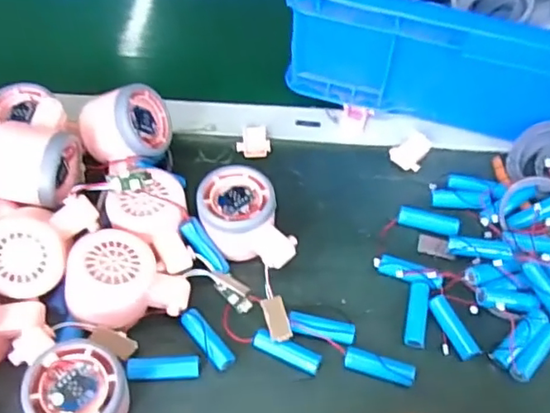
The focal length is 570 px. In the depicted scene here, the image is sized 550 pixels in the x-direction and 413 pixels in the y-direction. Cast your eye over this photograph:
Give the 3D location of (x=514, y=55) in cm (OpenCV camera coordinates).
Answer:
(18.5, -11.7, 44.3)

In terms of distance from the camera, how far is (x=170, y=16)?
719 millimetres

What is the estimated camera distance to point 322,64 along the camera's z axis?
522 mm

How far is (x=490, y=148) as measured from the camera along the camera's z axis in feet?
1.715

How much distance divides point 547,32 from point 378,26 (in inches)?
5.08

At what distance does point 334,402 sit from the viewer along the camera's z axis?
386mm

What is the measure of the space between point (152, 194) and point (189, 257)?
0.180ft

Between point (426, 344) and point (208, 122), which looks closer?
point (426, 344)

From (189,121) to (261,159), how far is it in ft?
0.262

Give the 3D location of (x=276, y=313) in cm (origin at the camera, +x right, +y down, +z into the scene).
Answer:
(0.1, 7.6, 40.3)

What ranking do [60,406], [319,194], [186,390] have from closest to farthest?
[60,406] < [186,390] < [319,194]

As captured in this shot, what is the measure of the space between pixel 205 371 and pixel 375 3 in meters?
0.311

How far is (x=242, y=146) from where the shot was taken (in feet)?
1.681

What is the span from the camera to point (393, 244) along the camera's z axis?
0.468m

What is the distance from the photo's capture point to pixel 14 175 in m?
0.428

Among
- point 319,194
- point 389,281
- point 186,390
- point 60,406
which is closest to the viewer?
point 60,406

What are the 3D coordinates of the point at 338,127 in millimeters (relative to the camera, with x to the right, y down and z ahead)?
(60, -73, 535)

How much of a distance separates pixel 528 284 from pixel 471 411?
0.108 metres

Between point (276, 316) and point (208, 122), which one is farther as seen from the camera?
point (208, 122)

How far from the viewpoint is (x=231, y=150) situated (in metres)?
0.522

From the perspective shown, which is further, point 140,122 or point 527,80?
point 527,80

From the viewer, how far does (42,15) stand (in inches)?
29.46

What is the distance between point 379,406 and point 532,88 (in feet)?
1.040
